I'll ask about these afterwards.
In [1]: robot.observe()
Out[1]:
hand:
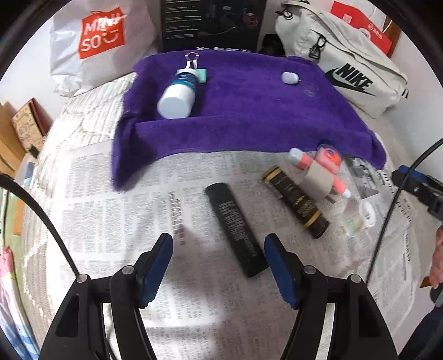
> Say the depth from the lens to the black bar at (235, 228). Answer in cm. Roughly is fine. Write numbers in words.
thirteen centimetres
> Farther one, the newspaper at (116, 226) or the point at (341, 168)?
the point at (341, 168)
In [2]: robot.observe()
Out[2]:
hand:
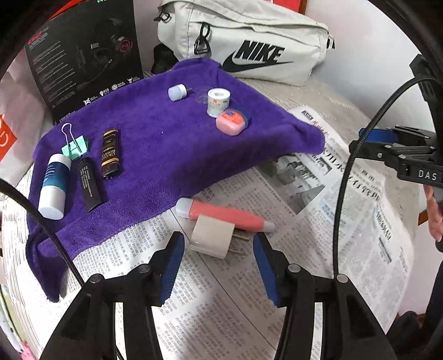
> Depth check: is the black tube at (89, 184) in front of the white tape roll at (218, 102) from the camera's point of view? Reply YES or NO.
YES
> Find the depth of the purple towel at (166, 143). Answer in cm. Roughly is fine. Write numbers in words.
eighteen centimetres
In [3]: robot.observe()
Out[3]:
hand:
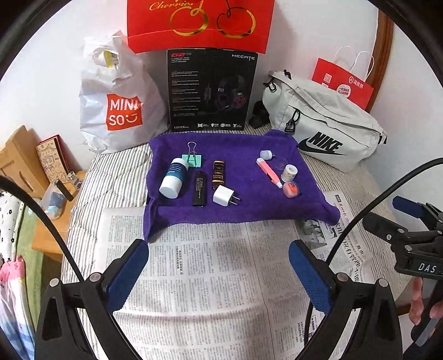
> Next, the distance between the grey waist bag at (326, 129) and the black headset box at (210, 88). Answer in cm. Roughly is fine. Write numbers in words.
thirty-one centimetres
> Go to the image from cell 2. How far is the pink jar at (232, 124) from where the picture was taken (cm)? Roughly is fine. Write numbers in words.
eighteen centimetres
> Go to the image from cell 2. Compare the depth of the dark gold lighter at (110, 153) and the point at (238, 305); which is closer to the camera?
the point at (238, 305)
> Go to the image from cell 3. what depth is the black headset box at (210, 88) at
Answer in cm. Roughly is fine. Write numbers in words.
thirty-six centimetres
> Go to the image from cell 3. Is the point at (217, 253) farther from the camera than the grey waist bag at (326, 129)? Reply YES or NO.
NO
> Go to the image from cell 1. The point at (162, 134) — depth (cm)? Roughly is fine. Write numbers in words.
fourteen centimetres
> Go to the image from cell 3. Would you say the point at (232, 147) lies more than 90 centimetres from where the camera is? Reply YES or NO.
NO
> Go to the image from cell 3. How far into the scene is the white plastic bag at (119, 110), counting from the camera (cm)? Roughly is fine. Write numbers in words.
twenty-eight centimetres
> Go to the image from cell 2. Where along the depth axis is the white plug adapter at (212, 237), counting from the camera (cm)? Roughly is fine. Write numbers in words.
twelve centimetres
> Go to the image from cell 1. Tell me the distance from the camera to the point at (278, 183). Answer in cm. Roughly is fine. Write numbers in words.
fifteen centimetres
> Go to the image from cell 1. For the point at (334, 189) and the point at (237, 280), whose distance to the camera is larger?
the point at (334, 189)
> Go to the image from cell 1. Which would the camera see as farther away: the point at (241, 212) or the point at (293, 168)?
the point at (293, 168)
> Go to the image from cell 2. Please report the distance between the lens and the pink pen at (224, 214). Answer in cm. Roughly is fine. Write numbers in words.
fourteen centimetres
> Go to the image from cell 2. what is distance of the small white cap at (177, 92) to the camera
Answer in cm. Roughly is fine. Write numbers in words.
twenty-one centimetres
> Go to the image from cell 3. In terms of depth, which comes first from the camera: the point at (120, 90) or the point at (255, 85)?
the point at (120, 90)
